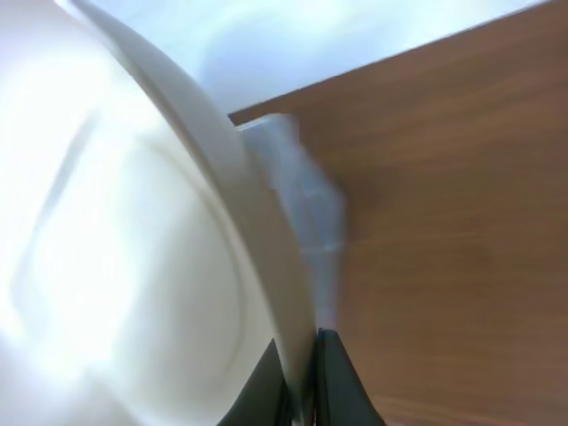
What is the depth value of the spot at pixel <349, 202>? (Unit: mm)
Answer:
It's roughly 430 mm from the lens.
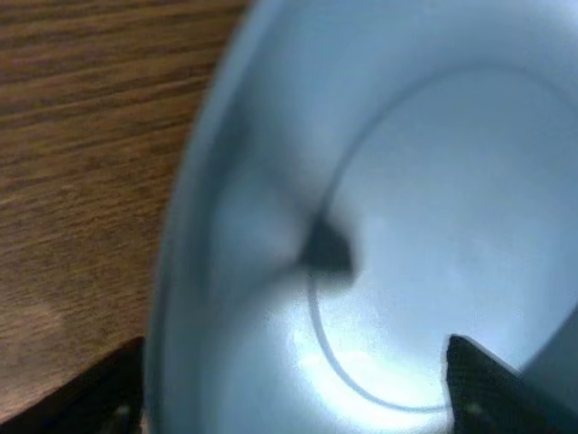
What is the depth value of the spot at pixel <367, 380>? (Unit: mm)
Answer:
It's roughly 122 mm from the lens.
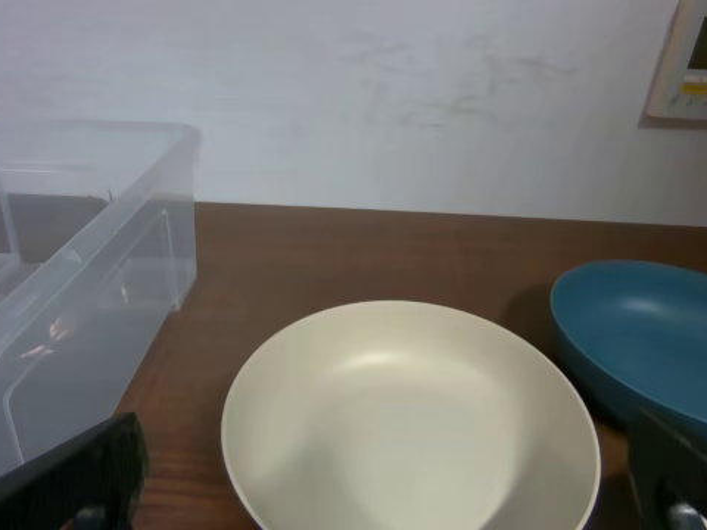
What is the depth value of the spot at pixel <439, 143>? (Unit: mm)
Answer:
It's roughly 578 mm from the lens.
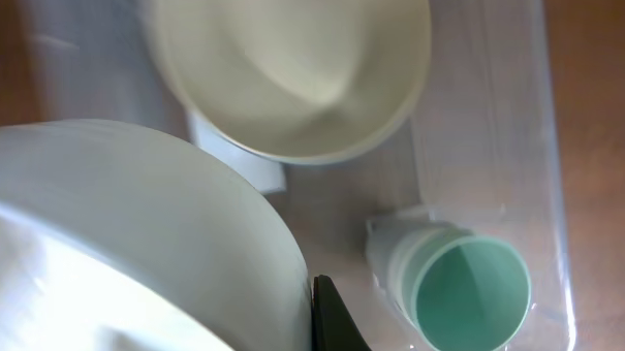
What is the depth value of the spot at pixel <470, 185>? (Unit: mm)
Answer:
It's roughly 353 mm from the lens.
